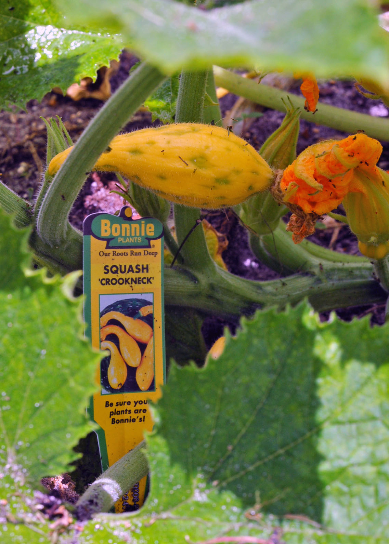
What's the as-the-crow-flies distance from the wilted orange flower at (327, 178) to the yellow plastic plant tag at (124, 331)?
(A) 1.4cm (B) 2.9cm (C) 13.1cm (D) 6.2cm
(C) 13.1cm
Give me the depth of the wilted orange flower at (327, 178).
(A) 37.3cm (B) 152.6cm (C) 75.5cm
(A) 37.3cm
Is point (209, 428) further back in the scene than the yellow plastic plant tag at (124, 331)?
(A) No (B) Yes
(A) No
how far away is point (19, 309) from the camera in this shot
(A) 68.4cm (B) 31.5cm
(B) 31.5cm
